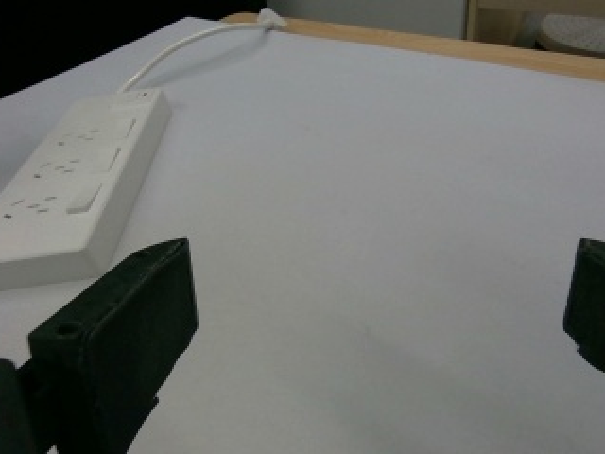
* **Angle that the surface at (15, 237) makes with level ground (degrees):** 1
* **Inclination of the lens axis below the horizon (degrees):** 43
